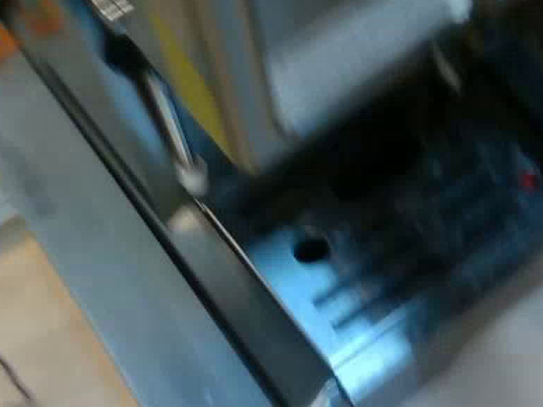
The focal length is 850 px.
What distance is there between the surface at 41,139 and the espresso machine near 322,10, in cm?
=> 29.8 cm
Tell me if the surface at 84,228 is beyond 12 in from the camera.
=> yes
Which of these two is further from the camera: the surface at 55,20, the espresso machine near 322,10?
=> the surface at 55,20
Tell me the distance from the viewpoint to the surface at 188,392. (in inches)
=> 15.4 in
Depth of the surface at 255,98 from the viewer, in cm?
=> 21.1 cm
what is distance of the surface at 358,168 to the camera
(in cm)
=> 43.3 cm
